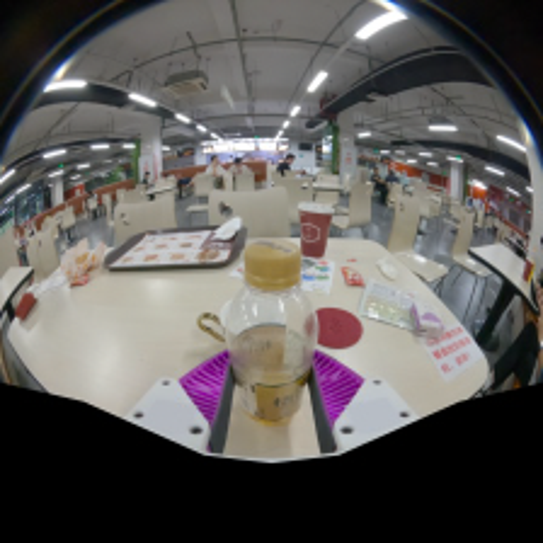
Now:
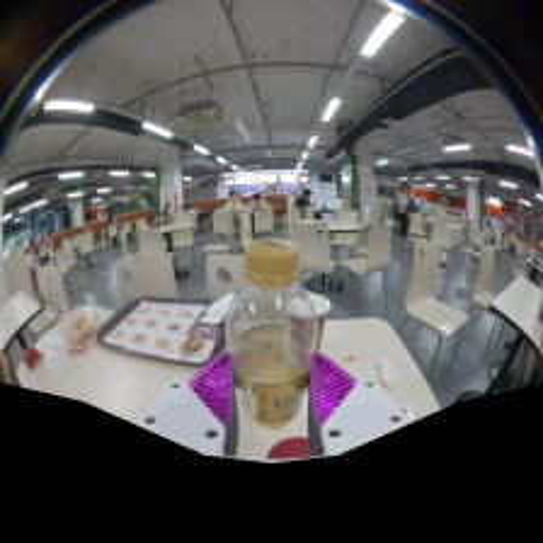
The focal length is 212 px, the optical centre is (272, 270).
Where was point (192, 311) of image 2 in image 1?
[201, 234]
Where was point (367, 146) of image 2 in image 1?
[349, 118]
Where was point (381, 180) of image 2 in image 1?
[362, 151]
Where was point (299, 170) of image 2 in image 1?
[279, 139]
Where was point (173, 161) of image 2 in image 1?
[153, 131]
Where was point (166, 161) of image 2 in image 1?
[146, 131]
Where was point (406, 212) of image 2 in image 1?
[385, 182]
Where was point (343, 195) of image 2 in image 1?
[322, 163]
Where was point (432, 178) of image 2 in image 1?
[414, 154]
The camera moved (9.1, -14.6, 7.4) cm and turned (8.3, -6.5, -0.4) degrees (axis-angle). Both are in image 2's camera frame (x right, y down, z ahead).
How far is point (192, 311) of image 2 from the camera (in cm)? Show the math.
In image 1: (201, 234)
Lens distortion: too large to triangulate
Depth ≈ 61.4 cm
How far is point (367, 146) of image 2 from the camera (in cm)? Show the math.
In image 1: (349, 118)
Lens distortion: too large to triangulate
Depth ≈ 530.9 cm
